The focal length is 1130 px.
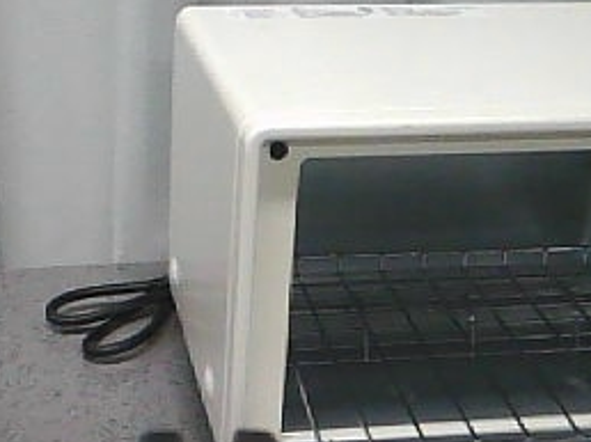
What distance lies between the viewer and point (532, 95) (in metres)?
0.508

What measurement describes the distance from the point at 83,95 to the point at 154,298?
14.1 cm

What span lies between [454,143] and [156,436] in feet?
1.263

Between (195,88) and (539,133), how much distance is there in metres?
0.176

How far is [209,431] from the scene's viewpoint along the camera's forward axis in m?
0.605

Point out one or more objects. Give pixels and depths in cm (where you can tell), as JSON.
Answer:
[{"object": "black cord", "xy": [113, 314]}, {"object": "oven", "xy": [530, 67], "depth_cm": 54.8}]

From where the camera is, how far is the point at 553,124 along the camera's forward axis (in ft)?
1.577

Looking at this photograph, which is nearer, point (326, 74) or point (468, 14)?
point (326, 74)

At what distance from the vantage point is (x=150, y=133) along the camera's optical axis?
73.6 cm

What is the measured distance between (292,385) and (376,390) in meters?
0.047

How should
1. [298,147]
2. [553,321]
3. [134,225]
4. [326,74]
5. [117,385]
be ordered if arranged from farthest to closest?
[134,225] > [553,321] > [117,385] > [326,74] > [298,147]

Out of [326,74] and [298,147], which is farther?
[326,74]

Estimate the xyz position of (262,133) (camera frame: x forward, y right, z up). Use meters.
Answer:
(0.454, -0.013, 0.035)

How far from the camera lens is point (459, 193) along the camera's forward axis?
27.31 inches

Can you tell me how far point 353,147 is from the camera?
471 millimetres

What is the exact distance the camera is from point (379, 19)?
2.050 feet

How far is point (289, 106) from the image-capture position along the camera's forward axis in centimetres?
47.5

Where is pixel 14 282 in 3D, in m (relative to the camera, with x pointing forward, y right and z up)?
(0.742, -0.187, -0.041)
